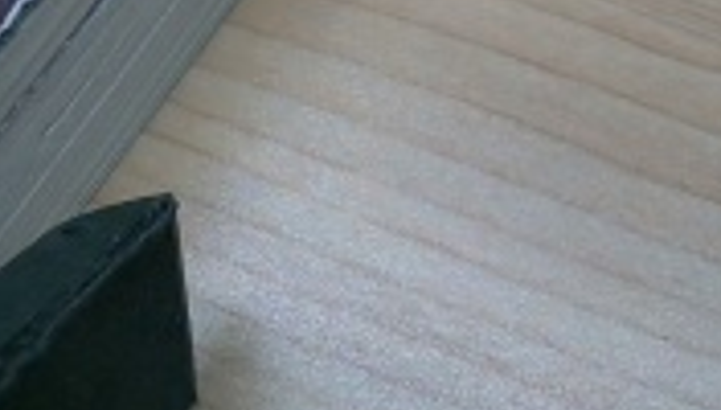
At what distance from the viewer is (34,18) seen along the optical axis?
0.097 metres

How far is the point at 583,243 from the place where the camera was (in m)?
0.106

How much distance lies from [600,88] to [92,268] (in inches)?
2.71

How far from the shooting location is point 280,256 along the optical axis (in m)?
0.110

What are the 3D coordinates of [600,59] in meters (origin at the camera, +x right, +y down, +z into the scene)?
(0.033, -0.020, 0.117)

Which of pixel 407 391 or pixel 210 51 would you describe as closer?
pixel 407 391

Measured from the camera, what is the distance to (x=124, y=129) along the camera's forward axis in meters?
0.117

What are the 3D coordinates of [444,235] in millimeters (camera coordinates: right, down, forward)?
(11, 4, 109)

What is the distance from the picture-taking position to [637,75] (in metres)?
0.115

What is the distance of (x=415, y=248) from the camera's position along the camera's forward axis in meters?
0.108

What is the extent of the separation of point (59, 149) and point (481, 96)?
5.1 cm

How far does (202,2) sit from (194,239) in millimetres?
32

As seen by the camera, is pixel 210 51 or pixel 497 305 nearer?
pixel 497 305

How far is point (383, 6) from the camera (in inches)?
4.94

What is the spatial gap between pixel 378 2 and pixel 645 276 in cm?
5.4

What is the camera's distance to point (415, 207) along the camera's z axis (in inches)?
4.37

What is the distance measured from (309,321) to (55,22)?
0.043m

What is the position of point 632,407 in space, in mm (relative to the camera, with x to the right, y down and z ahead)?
(30, 23, 96)

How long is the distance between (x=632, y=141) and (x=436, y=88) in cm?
2.7

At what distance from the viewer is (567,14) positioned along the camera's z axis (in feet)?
0.396
